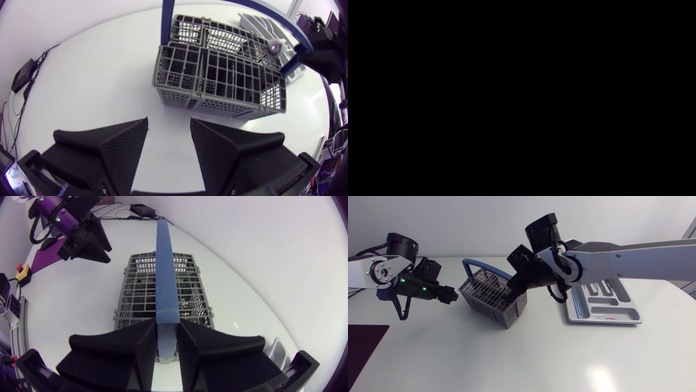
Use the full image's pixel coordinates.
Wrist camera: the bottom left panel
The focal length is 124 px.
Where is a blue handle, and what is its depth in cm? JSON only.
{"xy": [165, 278], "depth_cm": 10.8}
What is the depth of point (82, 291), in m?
0.312
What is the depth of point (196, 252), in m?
0.587
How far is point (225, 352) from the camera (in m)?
0.037
